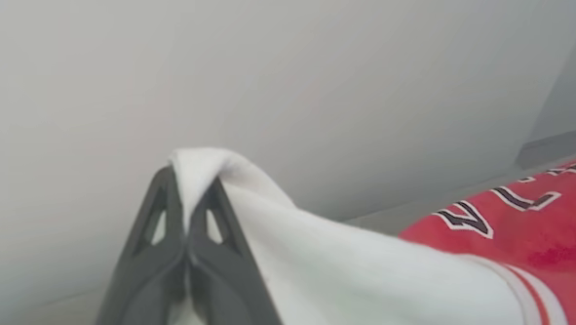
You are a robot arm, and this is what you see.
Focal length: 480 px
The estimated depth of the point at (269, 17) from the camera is 48.2 cm.
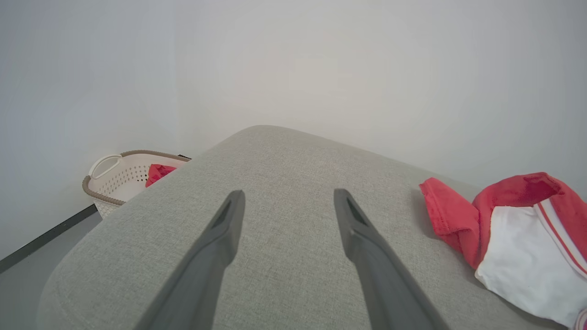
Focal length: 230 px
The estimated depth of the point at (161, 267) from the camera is 21.3 cm.
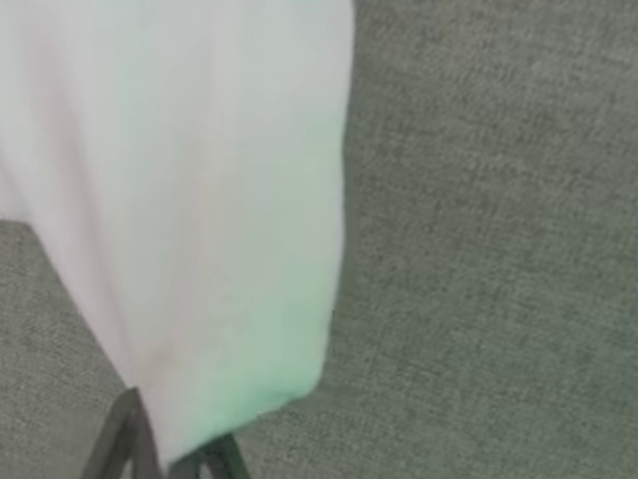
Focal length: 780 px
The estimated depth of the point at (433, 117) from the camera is 13.4 cm.
